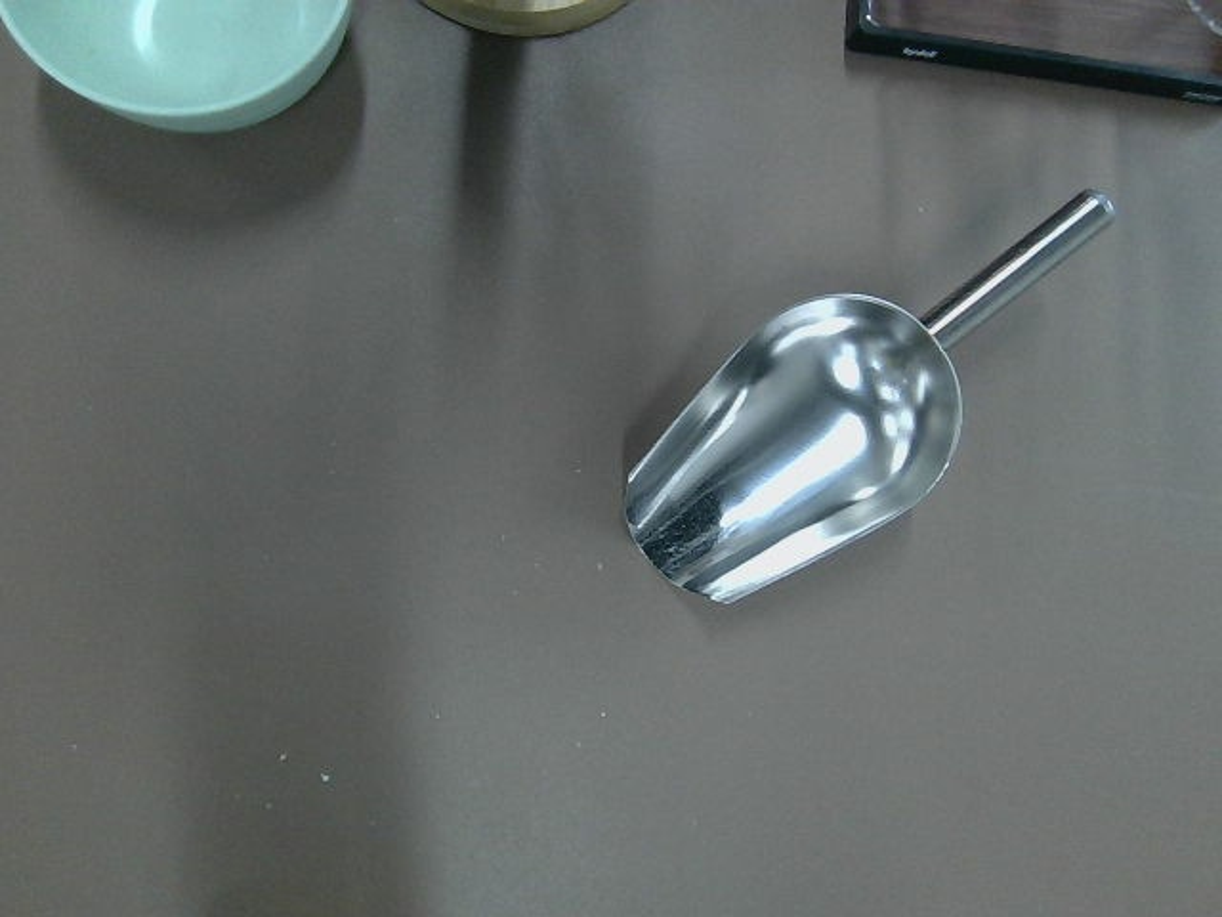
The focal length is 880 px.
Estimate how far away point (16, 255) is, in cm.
36.9
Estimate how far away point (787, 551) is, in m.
0.372
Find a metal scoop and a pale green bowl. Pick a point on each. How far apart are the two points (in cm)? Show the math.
Metal scoop: at (816, 438), depth ~ 37.9 cm
Pale green bowl: at (180, 65), depth ~ 37.1 cm
Offset in the image plane ~ 31.2 cm
Depth offset = 37.9 - 37.1 = 0.8 cm
Straight-line distance = sqrt(offset in the image plane**2 + depth offset**2) = sqrt(31.2**2 + 0.8**2) = 31.2 cm
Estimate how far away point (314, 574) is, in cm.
37.3
